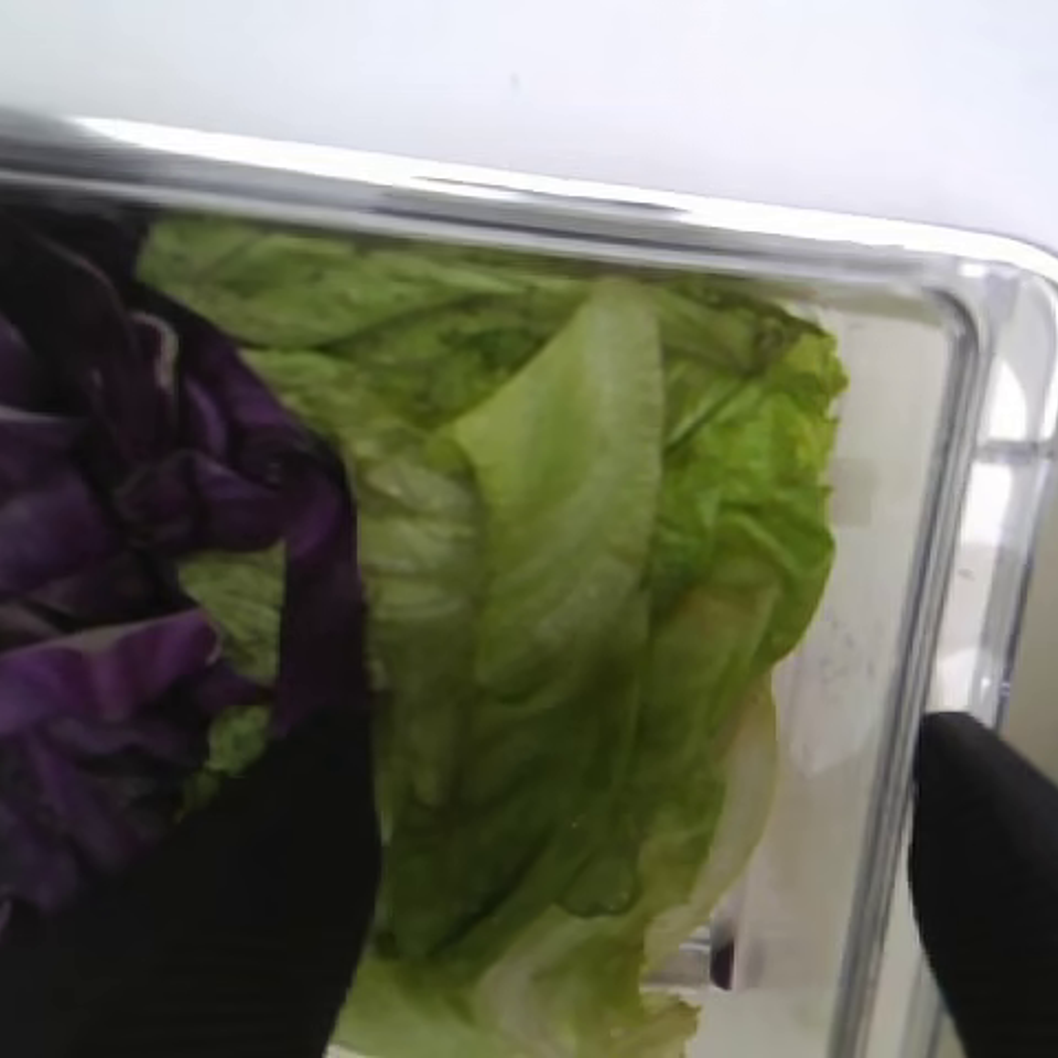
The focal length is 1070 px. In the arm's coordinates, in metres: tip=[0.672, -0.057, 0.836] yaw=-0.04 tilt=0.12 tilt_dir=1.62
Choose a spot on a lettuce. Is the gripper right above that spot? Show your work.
Lettuce: pixel (576, 664)
Where the gripper would land: (644, 704)
Error right in the picture ≈ -0.009 m
Error up in the picture ≈ 0.006 m
Picture right, in the arm's axes = (cos(yaw), sin(yaw)) = (cos(-0.04), sin(-0.04)) = (0.999, -0.040)
Picture up, in the arm's axes = (-sin(yaw), cos(yaw)) = (0.040, 0.999)
Move = error right · picture right + error up · picture up = -0.009 · (0.999, -0.040) + 0.006 · (0.040, 0.999) = (-0.009, 0.006) m
New position = tip + move = (0.672, -0.057) + (-0.009, 0.006) = (0.663, -0.051) m
Length of the move = √((-0.009)² + 0.006²) = 0.011 m
Lined up (within 0.02 m)? 0.011 < 0.02, so yes
